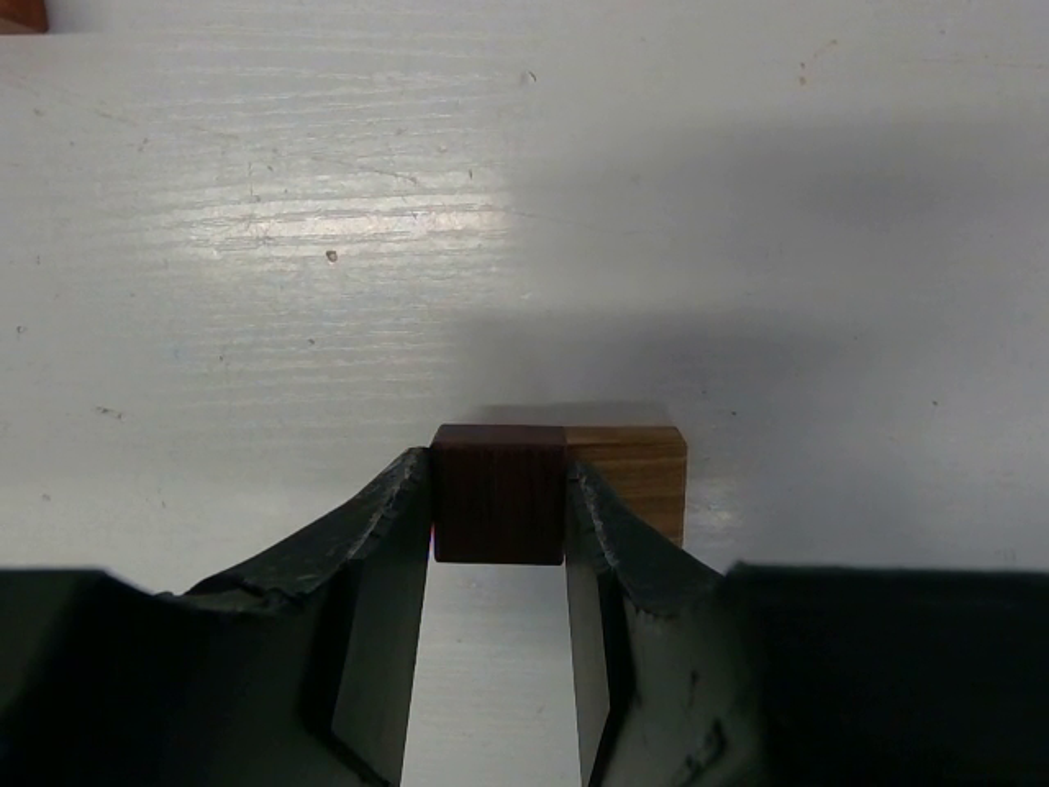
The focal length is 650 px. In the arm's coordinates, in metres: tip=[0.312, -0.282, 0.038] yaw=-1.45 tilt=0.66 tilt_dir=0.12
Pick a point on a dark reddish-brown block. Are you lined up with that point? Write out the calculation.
Dark reddish-brown block: pixel (500, 476)
Spot straight below the gripper: (498, 471)
Gap right in the picture ≈ 0.001 m
Gap up in the picture ≈ 0.001 m
Picture right, in the arm's axes = (cos(yaw), sin(yaw)) = (cos(-1.45), sin(-1.45)) = (0.121, -0.993)
Picture up, in the arm's axes = (-sin(yaw), cos(yaw)) = (0.993, 0.121)
Move = gap right * picture right + gap up * picture up = 0.001 * (0.121, -0.993) + 0.001 * (0.993, 0.121) = (0.001, -0.001) m
Target = tip + move = (0.312, -0.282) + (0.001, -0.001) = (0.313, -0.283) m
Distance to move = sqrt(0.001^2 + (-0.001)^2) = 0.001 m
Lined up (within 0.02 m)? 0.001 < 0.02, so yes
